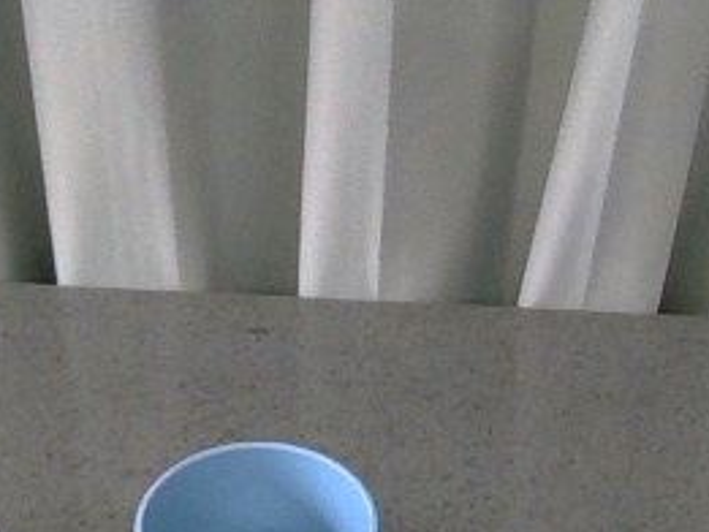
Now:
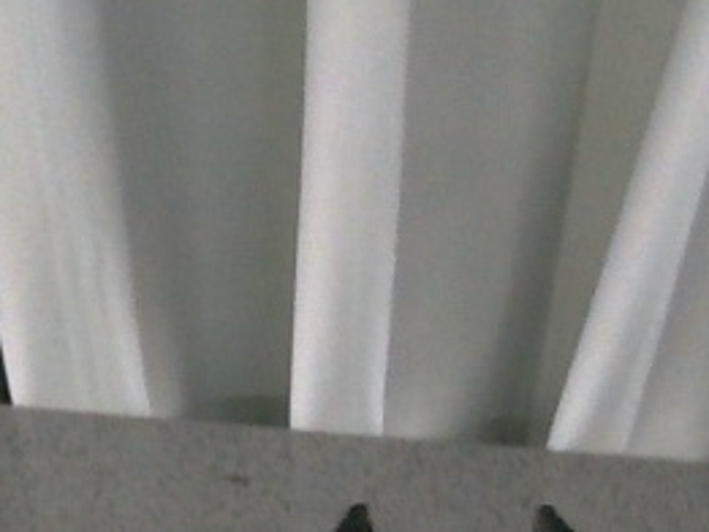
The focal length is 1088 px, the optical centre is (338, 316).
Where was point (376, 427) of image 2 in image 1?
[372, 292]
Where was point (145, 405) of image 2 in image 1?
[175, 281]
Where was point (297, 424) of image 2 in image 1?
[305, 293]
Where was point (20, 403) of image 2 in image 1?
[67, 284]
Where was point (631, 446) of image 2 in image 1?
[587, 300]
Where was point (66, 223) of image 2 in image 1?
[115, 109]
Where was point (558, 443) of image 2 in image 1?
[526, 301]
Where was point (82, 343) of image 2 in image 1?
[124, 222]
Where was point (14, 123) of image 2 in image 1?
[76, 20]
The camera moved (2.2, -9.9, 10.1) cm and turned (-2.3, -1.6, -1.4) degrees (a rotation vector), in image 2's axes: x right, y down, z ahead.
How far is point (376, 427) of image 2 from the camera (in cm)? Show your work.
Match in image 1: (372, 292)
Lens distortion: small
Without the rotation = (372, 292) rotated by (2.3, 1.6, 1.4) degrees = (404, 249)
Disparity in y = 249 - 427 = -178 px
Pixels from centre = 249 - 316 = -67 px
Depth = (focal length · move down - pixels from centre · move ahead) / disparity = (1088 · (-9.9) - (-67) · 10.1) / (-178) = (-10771.2 - (-676.7)) / (-178) = -10094.5 / (-178) = 56.7 cm
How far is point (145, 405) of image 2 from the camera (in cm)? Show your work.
Match in image 1: (175, 281)
Lens distortion: small
Without the rotation = (175, 281) rotated by (2.3, 1.6, 1.4) degrees = (207, 234)
Disparity in y = 234 - 405 = -171 px
Pixels from centre = 234 - 316 = -82 px
Depth = (focal length · move down - pixels from centre · move ahead) / disparity = (1088 · (-9.9) - (-82) · 10.1) / (-171) = (-10771.2 - (-828.2)) / (-171) = -9943 / (-171) = 58.1 cm
